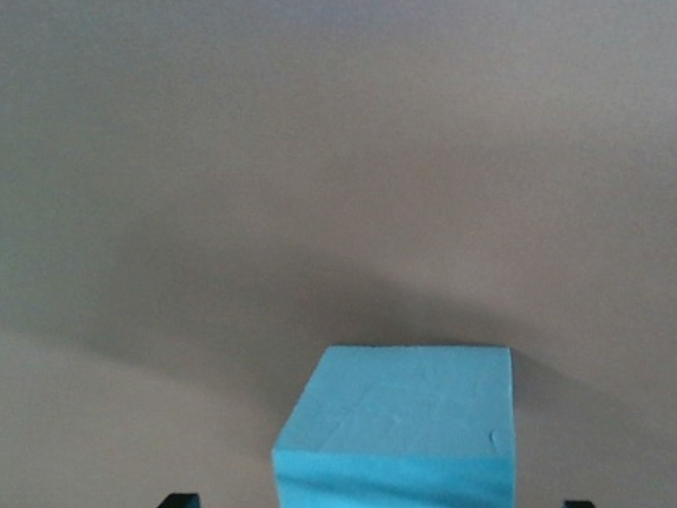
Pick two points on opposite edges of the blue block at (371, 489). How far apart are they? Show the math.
Real size ~ 6.0 cm
Edge pixels: (278, 489), (513, 489)
Apparent size = 513 - 278 = 235 px
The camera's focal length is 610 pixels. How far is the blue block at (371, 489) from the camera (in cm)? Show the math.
Distance = focal length * real size / apparent size = 610 * 6.0 / 235 = 15.6 cm
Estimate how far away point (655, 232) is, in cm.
16.8
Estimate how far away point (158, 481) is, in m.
0.263
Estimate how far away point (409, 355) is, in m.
0.195
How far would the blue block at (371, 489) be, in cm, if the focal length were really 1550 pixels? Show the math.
Distance = focal length * real size / apparent size = 1550 * 6.0 / 235 = 39.6 cm
